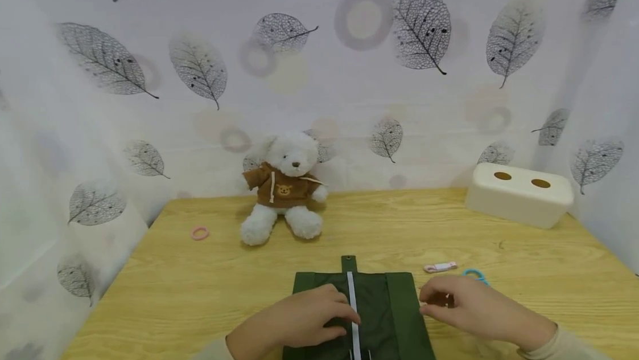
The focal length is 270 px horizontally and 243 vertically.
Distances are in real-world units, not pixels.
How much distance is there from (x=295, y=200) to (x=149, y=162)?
1.248 ft

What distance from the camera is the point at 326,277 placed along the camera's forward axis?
1.685 ft

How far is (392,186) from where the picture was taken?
2.367 ft

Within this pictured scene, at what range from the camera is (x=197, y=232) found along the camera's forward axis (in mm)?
627

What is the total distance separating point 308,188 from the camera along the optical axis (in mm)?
637

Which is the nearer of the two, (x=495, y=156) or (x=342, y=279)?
(x=342, y=279)

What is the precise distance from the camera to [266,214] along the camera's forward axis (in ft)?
1.924

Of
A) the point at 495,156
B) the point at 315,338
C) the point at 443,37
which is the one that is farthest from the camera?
the point at 495,156

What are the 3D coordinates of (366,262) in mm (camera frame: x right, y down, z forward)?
(94, 186, 541)

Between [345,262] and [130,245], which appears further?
[130,245]

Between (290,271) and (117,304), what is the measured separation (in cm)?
32.4

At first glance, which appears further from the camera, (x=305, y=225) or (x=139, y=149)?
(x=139, y=149)

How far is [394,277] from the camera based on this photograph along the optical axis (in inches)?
19.78

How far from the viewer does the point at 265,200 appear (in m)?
0.607

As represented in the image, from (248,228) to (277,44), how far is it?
0.404 meters

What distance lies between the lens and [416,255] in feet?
1.800

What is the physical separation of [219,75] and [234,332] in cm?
50.2

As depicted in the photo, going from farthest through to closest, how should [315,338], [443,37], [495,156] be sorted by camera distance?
[495,156] → [443,37] → [315,338]

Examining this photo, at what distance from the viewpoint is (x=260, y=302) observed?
481 mm

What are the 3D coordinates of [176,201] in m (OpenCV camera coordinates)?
(-0.396, 0.068, 0.731)

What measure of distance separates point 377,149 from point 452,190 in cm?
24.1

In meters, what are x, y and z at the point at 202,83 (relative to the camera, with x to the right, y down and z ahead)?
(-0.237, -0.216, 0.546)

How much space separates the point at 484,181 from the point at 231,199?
627mm
